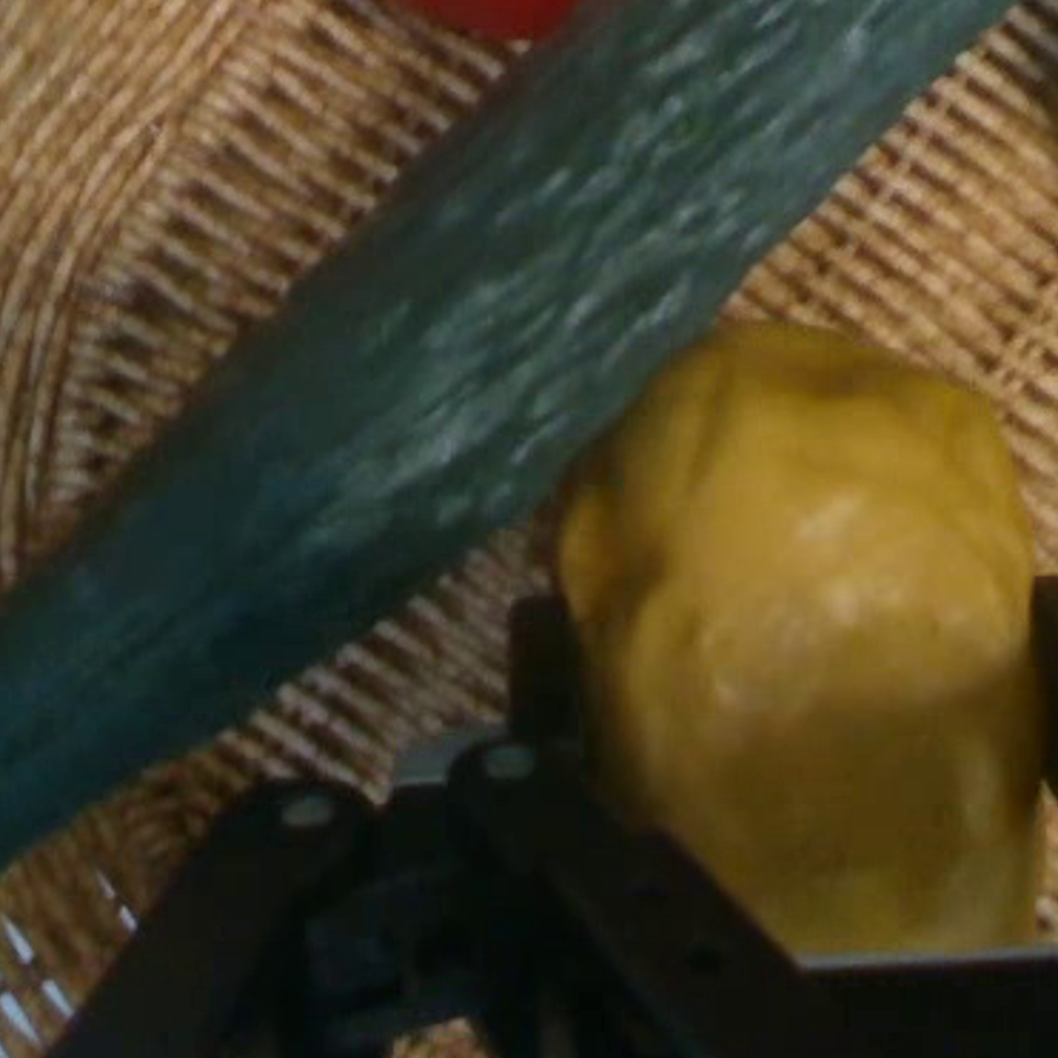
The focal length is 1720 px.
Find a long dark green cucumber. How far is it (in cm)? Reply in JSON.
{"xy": [434, 377], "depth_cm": 17.6}
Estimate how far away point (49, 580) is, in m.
0.181
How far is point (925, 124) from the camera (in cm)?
25.3
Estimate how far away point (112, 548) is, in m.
0.179
